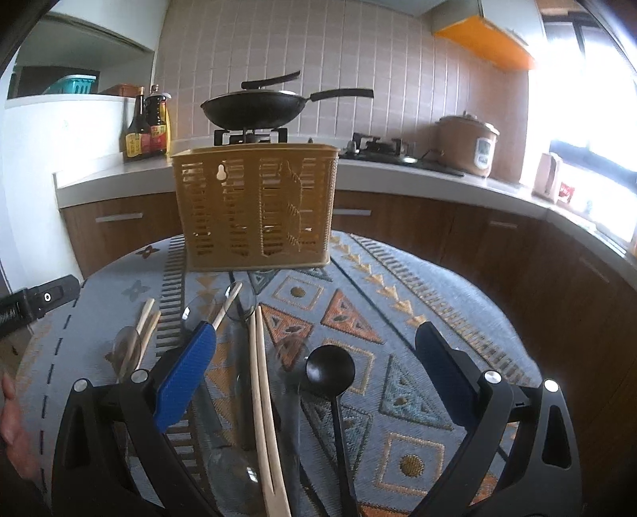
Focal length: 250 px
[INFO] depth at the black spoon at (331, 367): 16.9cm.
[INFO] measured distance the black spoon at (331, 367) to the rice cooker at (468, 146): 99.3cm.
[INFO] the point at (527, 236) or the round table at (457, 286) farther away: The point at (527, 236).
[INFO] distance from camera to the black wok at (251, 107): 51.2cm.
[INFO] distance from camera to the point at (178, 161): 21.1cm.
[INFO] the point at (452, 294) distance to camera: 27.2cm.
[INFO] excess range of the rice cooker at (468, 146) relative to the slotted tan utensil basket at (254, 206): 51.2cm.
